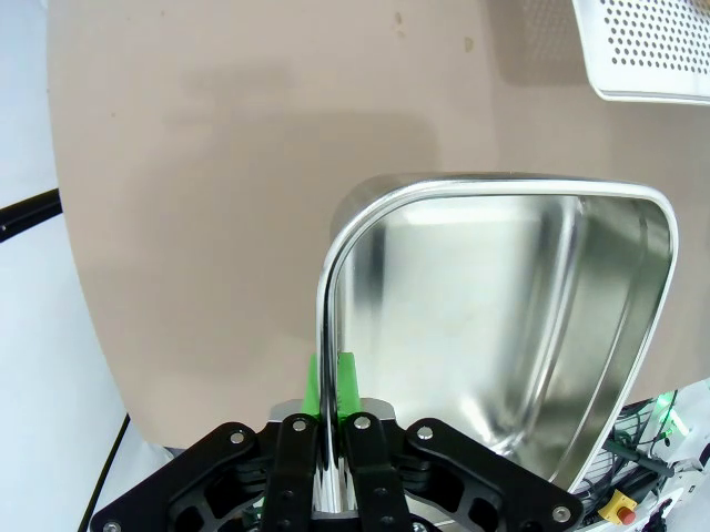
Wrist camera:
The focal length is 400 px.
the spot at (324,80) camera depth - 11 in
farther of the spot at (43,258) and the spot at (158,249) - the spot at (43,258)
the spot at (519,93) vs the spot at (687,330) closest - the spot at (519,93)
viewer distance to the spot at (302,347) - 15 in
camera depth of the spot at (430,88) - 11 in
